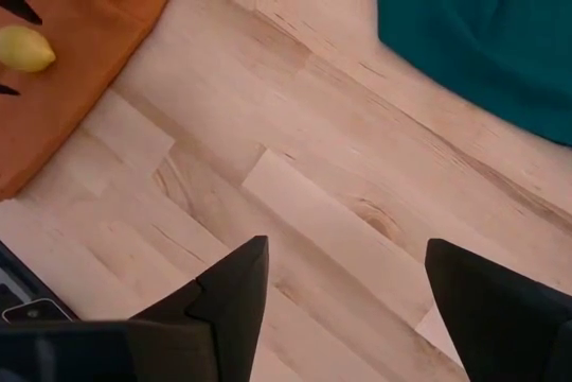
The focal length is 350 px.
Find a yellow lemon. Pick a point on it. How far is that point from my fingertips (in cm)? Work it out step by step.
Where the fingertips would meet: at (344, 253), depth ≈ 10.9 cm
Yellow lemon: at (20, 47), depth ≈ 32.3 cm
Forward = object depth - fingertip depth = 32.3 - 10.9 = 21.4 cm
Right of the fingertips ≈ -28.5 cm
Down from the fingertips ≈ -15.7 cm
Straight-line distance = √(forward² + right² + down²) = √(21.4² + (-28.5)² + (-15.7)²) = 38.9 cm
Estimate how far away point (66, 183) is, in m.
0.345
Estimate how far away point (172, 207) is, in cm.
32.1
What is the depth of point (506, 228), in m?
0.269
